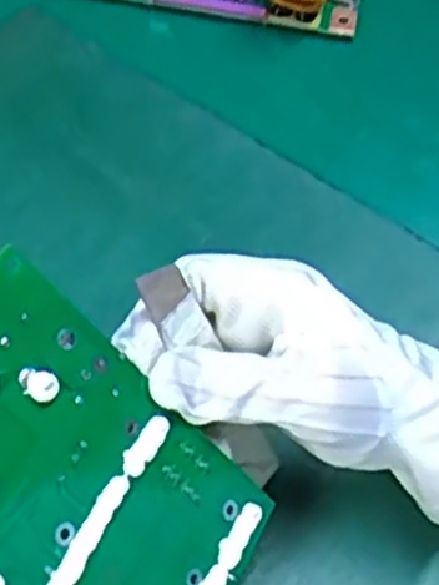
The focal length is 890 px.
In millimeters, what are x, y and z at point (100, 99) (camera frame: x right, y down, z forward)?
(-69, -112, 507)

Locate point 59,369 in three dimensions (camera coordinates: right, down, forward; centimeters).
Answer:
(-5.0, 2.4, 27.7)

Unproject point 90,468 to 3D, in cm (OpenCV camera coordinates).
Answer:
(-4.0, 5.4, 27.9)

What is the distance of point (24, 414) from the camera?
26.6 centimetres

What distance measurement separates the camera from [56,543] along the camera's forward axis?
0.269m

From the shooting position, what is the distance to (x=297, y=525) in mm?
386

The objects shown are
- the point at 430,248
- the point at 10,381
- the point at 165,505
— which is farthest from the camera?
the point at 430,248

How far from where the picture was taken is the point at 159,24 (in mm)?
539

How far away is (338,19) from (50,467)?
0.373 meters

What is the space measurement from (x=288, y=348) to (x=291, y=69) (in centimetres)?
26.9

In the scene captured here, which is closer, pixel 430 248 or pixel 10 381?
pixel 10 381

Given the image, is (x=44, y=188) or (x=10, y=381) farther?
(x=44, y=188)

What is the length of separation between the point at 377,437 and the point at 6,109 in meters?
0.296

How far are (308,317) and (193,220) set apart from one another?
0.170m

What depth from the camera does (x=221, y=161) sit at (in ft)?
1.595

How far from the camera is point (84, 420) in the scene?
0.279m

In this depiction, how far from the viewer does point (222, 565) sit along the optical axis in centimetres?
30.8

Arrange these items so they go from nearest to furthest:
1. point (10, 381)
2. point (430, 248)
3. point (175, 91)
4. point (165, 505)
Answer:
point (10, 381)
point (165, 505)
point (430, 248)
point (175, 91)

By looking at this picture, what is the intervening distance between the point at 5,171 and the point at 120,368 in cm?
22.6

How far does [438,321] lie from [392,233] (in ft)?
0.178

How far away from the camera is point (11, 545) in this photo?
0.260 metres

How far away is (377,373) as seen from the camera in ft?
1.024

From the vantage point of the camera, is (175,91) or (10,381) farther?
(175,91)
